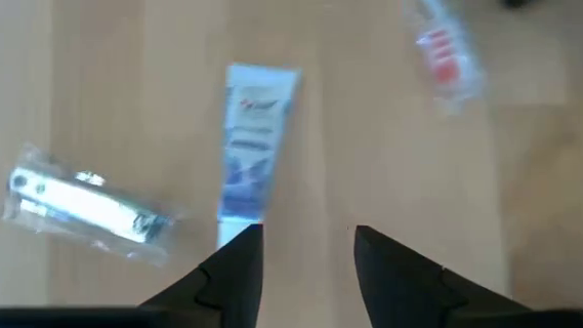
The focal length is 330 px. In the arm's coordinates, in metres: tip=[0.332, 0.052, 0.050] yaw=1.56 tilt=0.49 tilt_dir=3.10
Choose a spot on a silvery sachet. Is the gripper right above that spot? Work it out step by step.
Silvery sachet: at (83, 209)
Going straight down, the gripper lands at: (299, 234)
Gap right in the picture: about -0.105 m
Gap up in the picture: about 0.011 m
Picture right, in the arm's axes = (cos(yaw), sin(yaw)) = (cos(1.56), sin(1.56)) = (0.011, 1.000)
Picture up, in the arm's axes = (-sin(yaw), cos(yaw)) = (-1.000, 0.011)
Move = gap right * picture right + gap up * picture up = -0.105 * (0.011, 1.000) + 0.011 * (-1.000, 0.011) = (-0.012, -0.105) m
Goal = tip + move = (0.332, 0.052) + (-0.012, -0.105) = (0.320, -0.053) m
Distance to move = sqrt((-0.012)^2 + (-0.105)^2) = 0.106 m
Lined up (within 0.02 m)? 0.106 >= 0.02, so no
